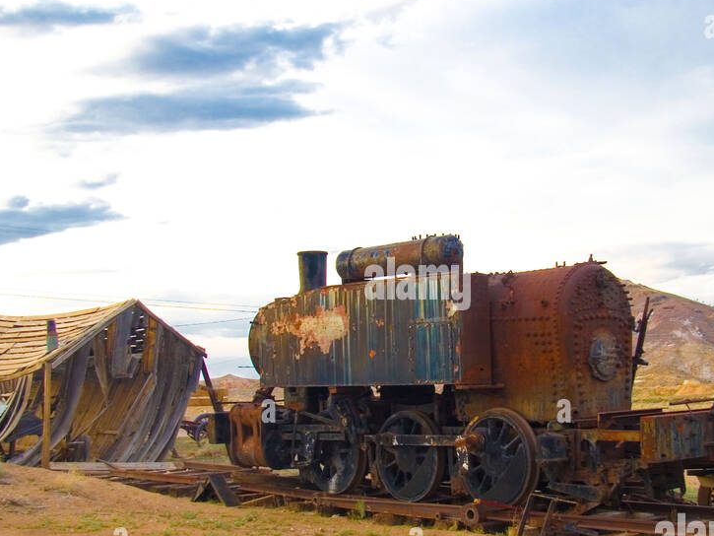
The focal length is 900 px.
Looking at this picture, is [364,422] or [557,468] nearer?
[557,468]

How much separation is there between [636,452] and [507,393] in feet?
6.36

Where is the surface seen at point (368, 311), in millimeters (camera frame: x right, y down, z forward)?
(182, 656, 13427)

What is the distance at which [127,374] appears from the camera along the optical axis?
69.9ft

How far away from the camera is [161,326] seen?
862 inches

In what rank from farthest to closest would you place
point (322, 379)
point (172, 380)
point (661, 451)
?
point (172, 380) → point (322, 379) → point (661, 451)

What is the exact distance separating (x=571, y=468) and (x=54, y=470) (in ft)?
37.4

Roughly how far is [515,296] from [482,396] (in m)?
1.43

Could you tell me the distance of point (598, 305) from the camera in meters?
11.9

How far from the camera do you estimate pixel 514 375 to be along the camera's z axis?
1183cm

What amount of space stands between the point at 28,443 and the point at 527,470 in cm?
1344

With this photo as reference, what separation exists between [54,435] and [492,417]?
1190cm

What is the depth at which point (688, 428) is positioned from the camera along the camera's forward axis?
9.78 metres

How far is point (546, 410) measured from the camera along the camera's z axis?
11427 mm

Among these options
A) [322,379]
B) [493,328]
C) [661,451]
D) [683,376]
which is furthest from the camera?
[683,376]

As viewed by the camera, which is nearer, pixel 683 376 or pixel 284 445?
pixel 284 445

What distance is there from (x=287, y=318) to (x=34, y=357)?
7.38 metres

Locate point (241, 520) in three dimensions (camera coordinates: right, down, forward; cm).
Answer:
(-159, 350, 1246)

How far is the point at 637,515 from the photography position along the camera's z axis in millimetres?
10387

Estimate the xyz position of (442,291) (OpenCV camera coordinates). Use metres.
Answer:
(1.15, 0.31, 12.08)

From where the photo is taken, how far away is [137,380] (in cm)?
2194

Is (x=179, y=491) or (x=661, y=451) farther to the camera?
(x=179, y=491)

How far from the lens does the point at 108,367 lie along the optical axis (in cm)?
2104
